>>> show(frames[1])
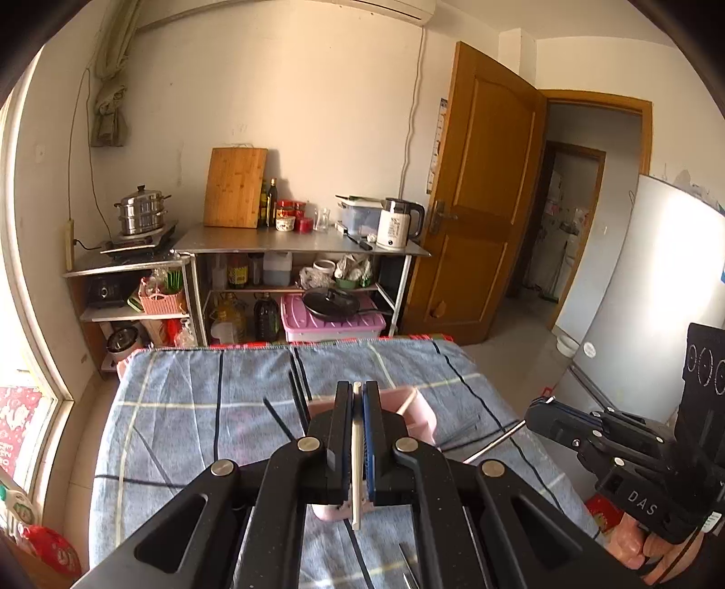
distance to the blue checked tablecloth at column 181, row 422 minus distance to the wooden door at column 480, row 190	-980 mm
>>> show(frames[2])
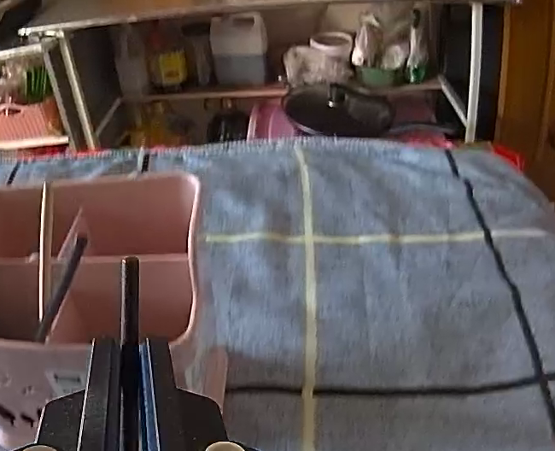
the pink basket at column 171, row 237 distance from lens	290 mm
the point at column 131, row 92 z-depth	1529 mm
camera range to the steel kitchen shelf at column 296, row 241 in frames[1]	1240 mm
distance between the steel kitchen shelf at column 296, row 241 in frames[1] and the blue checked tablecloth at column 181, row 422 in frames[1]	1017 mm
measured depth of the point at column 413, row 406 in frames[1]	338 mm
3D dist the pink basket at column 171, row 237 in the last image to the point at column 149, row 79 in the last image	1352 mm
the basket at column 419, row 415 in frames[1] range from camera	328 mm
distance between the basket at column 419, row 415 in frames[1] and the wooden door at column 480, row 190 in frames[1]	1453 mm
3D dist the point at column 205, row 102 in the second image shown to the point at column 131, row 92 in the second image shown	236 mm
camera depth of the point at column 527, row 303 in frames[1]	3064 mm
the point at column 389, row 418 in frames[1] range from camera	95 mm
